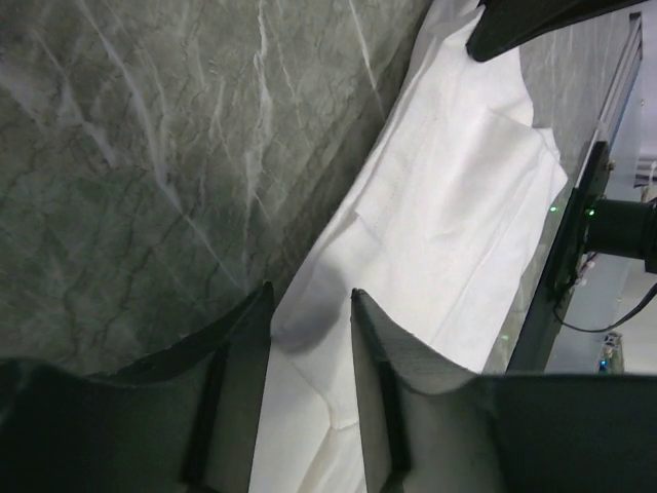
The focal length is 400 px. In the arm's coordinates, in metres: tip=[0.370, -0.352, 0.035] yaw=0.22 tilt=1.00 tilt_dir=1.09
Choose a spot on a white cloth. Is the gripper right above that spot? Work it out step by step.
White cloth: at (436, 226)
Where the gripper would land: (311, 296)
Offset right in the picture ≈ 0.089 m
Offset up in the picture ≈ 0.019 m
Picture right, in the arm's axes = (cos(yaw), sin(yaw)) = (cos(0.22), sin(0.22)) = (0.976, 0.218)
Picture up, in the arm's axes = (-sin(yaw), cos(yaw)) = (-0.218, 0.976)
Move = offset right · picture right + offset up · picture up = 0.089 · (0.976, 0.218) + 0.019 · (-0.218, 0.976) = (0.083, 0.038) m
Target = tip + move = (0.370, -0.352) + (0.083, 0.038) = (0.453, -0.314) m
Length of the move = √(0.083² + 0.038²) = 0.091 m
Lined up (within 0.02 m)? 0.091 ≥ 0.02, so no
